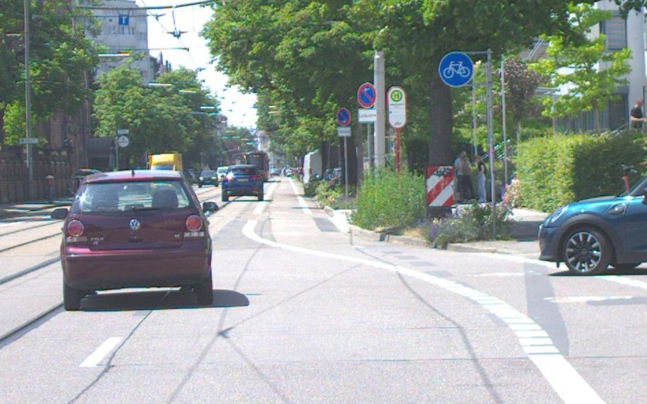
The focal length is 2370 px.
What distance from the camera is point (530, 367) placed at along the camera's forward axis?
705 inches

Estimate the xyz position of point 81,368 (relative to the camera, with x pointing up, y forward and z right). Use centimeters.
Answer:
(-129, 1840, -188)

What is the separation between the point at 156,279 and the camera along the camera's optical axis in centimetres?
2427

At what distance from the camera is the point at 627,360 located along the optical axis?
18.4m

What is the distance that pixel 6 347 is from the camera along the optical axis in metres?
20.9

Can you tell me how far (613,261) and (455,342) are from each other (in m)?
9.30

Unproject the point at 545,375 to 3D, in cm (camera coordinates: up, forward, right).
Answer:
(-126, 1736, 162)

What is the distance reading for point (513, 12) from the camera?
132 ft

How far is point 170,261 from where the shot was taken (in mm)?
24201

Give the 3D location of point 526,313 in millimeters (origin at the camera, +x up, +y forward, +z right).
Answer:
(-1095, 23409, 2005)

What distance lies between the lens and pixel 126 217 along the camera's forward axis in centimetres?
2464

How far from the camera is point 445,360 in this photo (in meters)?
18.7

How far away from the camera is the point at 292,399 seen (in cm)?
1598
